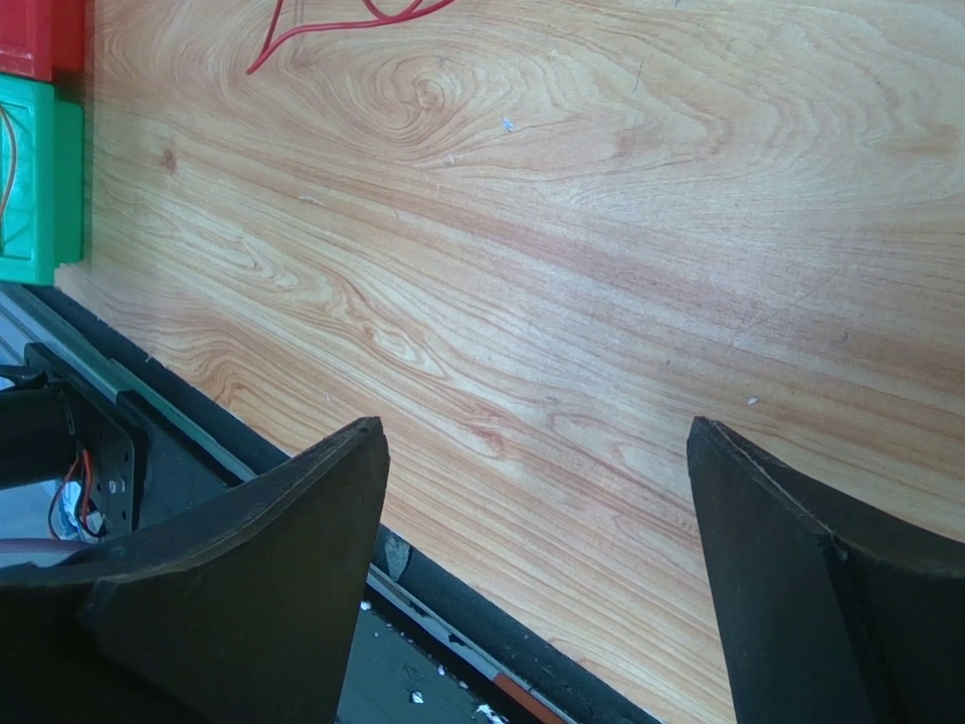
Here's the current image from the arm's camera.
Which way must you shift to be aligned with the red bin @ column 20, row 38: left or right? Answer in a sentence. That's left.
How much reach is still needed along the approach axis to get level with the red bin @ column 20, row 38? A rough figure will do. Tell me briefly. About 11 in, forward only.
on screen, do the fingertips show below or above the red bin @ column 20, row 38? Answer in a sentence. The fingertips appear below the red bin @ column 20, row 38 in the image.
